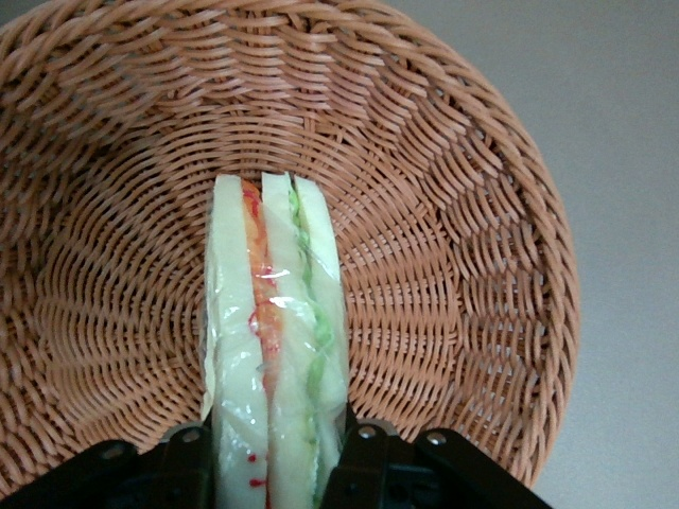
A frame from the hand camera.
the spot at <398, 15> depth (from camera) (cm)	16.2
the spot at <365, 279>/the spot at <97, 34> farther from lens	spot at <365, 279>
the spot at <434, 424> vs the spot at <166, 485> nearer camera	spot at <166, 485>
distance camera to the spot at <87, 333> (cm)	19.8
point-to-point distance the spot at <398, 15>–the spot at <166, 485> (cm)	17.4
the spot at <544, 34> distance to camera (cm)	21.8
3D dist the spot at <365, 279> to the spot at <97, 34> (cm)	15.2
